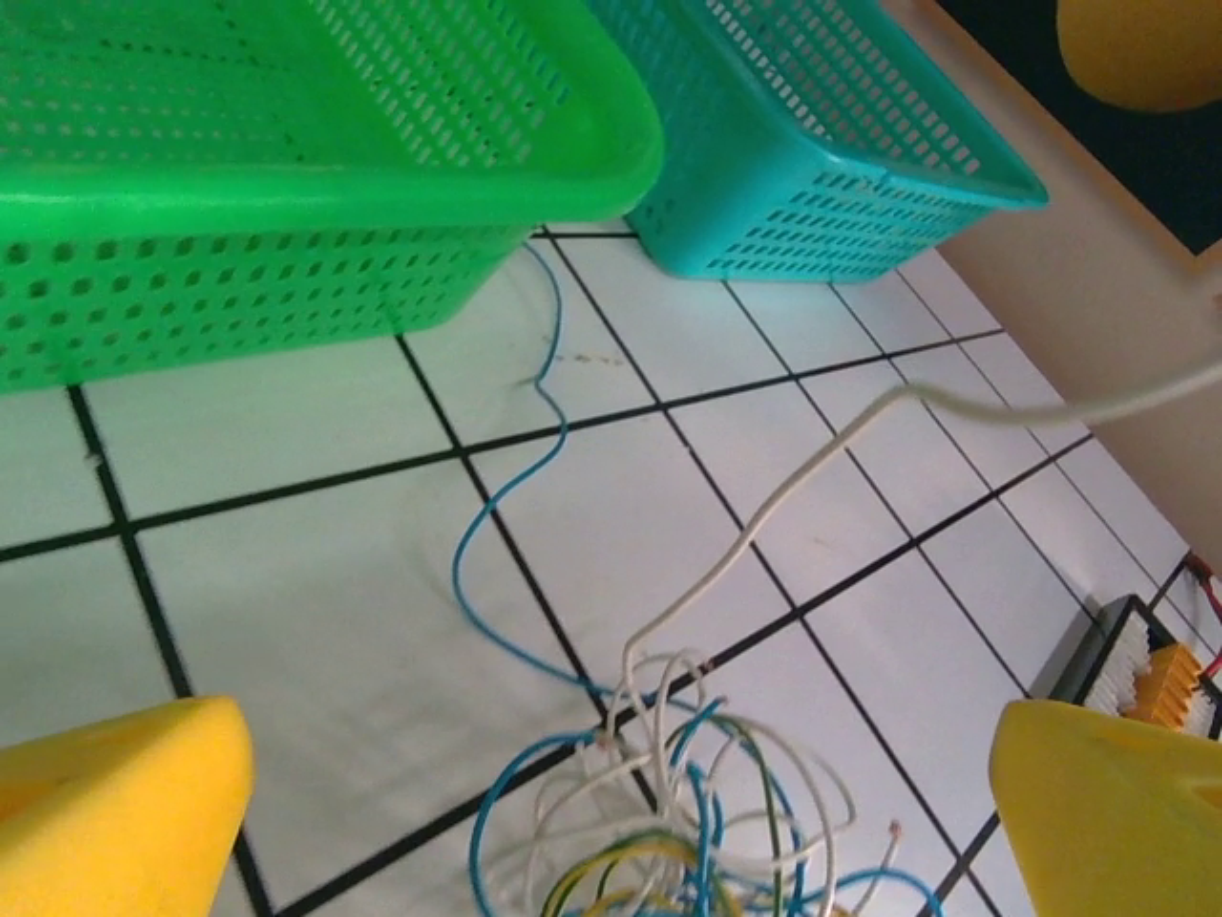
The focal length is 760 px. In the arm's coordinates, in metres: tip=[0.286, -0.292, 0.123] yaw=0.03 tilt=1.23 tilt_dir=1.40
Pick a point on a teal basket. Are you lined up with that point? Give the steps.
Teal basket: pixel (829, 157)
Spot straight below the gripper: (367, 904)
Error right in the image ≈ 0.092 m
Error up in the image ≈ 0.237 m
Image right, in the arm's axes = (cos(yaw), sin(yaw)) = (cos(0.03), sin(0.03)) = (1.000, 0.030)
Image up, in the arm's axes = (-sin(yaw), cos(yaw)) = (-0.030, 1.000)
Move = error right × image right + error up × image up = 0.092 × (1.000, 0.030) + 0.237 × (-0.030, 1.000) = (0.085, 0.240) m
New position = tip + move = (0.286, -0.292) + (0.085, 0.240) = (0.371, -0.052) m
Distance to move = √(0.085² + 0.240²) = 0.255 m
Lined up (within 0.02 m)? 0.255 ≥ 0.02, so no
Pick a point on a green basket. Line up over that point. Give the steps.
Green basket: pixel (239, 176)
Spot straight below the gripper: (367, 904)
Error right in the image ≈ -0.072 m
Error up in the image ≈ 0.092 m
Image right, in the arm's axes = (cos(yaw), sin(yaw)) = (cos(0.03), sin(0.03)) = (1.000, 0.030)
Image up, in the arm's axes = (-sin(yaw), cos(yaw)) = (-0.030, 1.000)
Move = error right × image right + error up × image up = -0.072 × (1.000, 0.030) + 0.092 × (-0.030, 1.000) = (-0.075, 0.090) m
New position = tip + move = (0.286, -0.292) + (-0.075, 0.090) = (0.211, -0.202) m
Distance to move = √((-0.075)² + 0.090²) = 0.117 m
Lined up before the move (within 0.02 m)? 0.117 ≥ 0.02, so no
